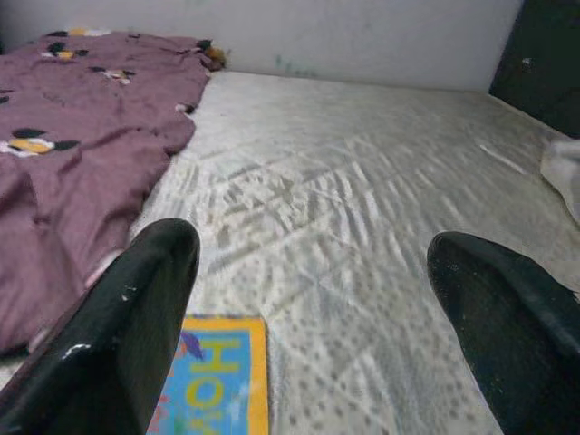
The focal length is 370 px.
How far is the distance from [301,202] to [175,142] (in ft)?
1.004

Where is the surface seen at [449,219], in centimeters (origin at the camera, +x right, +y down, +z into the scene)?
(26.5, 0.2, 62.4)

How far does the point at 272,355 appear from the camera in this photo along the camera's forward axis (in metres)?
0.371

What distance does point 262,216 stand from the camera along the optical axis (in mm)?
580

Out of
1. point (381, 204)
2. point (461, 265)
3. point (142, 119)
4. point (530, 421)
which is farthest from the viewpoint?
point (142, 119)

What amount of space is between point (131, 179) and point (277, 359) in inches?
14.49

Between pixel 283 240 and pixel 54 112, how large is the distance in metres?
0.629

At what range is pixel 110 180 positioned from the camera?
1.846 ft

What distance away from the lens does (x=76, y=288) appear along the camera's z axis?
0.388 m

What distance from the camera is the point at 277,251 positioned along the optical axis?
0.509m

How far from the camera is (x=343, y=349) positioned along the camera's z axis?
38.4cm

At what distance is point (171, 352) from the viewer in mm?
86

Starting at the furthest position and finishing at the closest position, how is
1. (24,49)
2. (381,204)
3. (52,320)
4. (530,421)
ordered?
(24,49), (381,204), (52,320), (530,421)

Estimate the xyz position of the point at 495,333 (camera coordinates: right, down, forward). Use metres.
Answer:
(0.040, 0.023, 0.073)

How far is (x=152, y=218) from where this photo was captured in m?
0.545

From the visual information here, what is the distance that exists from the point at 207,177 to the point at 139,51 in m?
0.795

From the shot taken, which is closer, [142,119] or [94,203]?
[94,203]

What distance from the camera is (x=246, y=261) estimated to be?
0.485m

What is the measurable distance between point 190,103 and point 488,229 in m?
0.750

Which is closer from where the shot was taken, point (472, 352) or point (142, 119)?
point (472, 352)

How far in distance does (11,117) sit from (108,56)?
18.70 inches

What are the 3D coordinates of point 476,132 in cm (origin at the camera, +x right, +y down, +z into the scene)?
(52.0, -24.4, 104.1)

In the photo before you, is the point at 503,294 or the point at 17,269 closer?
the point at 503,294
